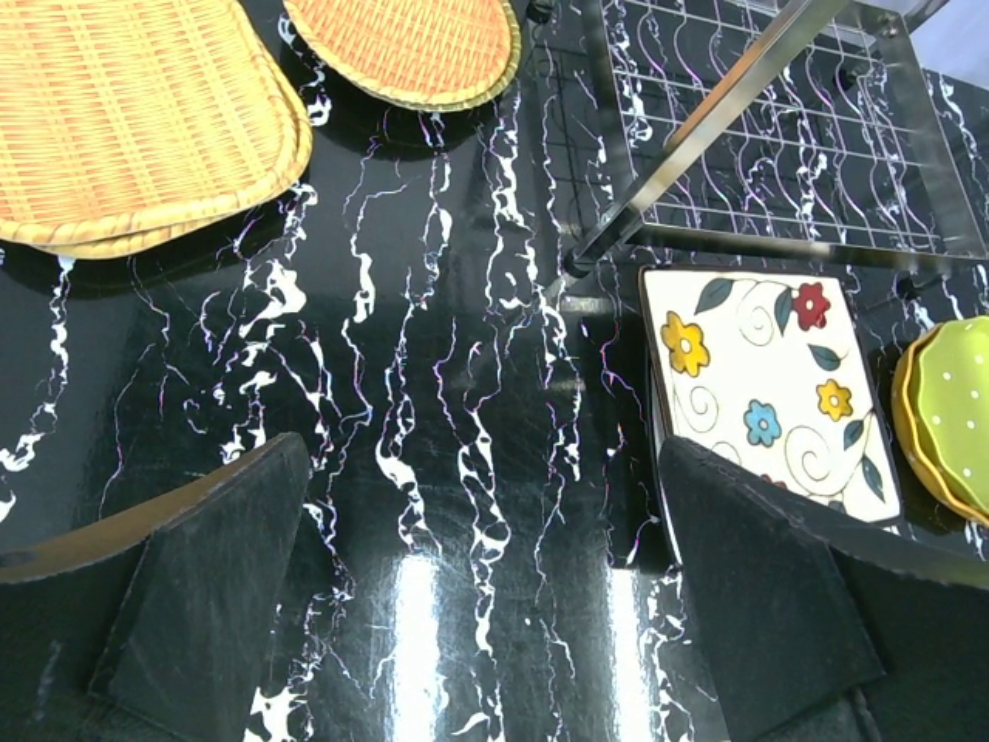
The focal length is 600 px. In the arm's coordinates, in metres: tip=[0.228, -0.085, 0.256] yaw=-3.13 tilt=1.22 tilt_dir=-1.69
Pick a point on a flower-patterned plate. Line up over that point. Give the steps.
Flower-patterned plate: at (757, 356)
Going straight down, the gripper lands at: (363, 531)
Offset right in the image ≈ 0.285 m
Offset up in the image ≈ 0.137 m
Image right, in the arm's axes = (cos(yaw), sin(yaw)) = (cos(-3.13), sin(-3.13)) = (-1.000, -0.012)
Image up, in the arm's axes = (-sin(yaw), cos(yaw)) = (0.012, -1.000)
Move = offset right · image right + offset up · image up = 0.285 · (-1.000, -0.012) + 0.137 · (0.012, -1.000) = (-0.283, -0.140) m
Target = tip + move = (0.228, -0.085) + (-0.283, -0.140) = (-0.055, -0.225) m
Length of the move = √((-0.283)² + (-0.140)²) = 0.316 m
Lined up already (within 0.02 m)? 0.316 ≥ 0.02, so no
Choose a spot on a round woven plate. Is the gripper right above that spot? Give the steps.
Round woven plate: at (427, 54)
Going straight down, the gripper lands at: (363, 531)
Offset right in the image ≈ 0.016 m
Offset up in the image ≈ 0.358 m
Image right, in the arm's axes = (cos(yaw), sin(yaw)) = (cos(-3.13), sin(-3.13)) = (-1.000, -0.012)
Image up, in the arm's axes = (-sin(yaw), cos(yaw)) = (0.012, -1.000)
Move = offset right · image right + offset up · image up = 0.016 · (-1.000, -0.012) + 0.358 · (0.012, -1.000) = (-0.012, -0.358) m
Target = tip + move = (0.228, -0.085) + (-0.012, -0.358) = (0.216, -0.443) m
Length of the move = √((-0.012)² + (-0.358)²) = 0.358 m
Lined up (within 0.02 m)? 0.358 ≥ 0.02, so no
